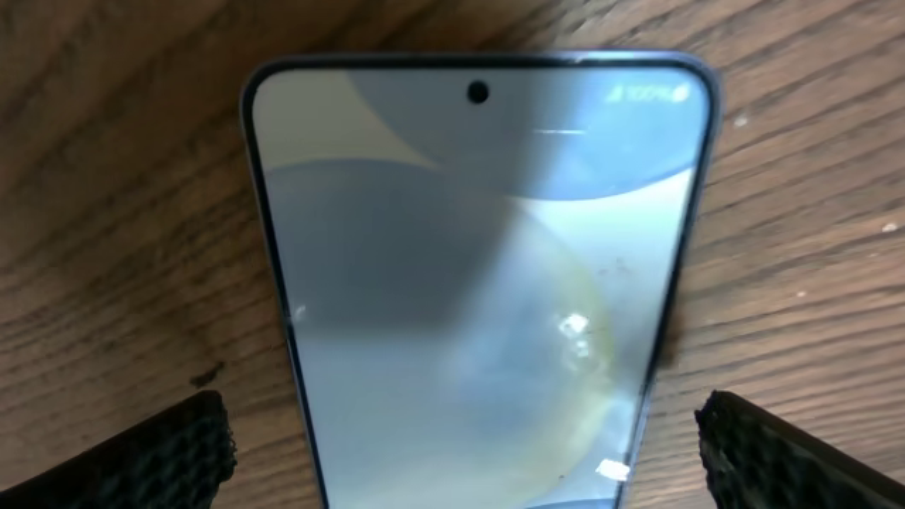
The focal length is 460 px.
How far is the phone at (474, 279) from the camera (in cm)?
9.3
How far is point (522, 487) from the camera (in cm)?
11.8
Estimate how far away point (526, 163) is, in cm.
8.3
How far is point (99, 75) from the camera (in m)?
0.076
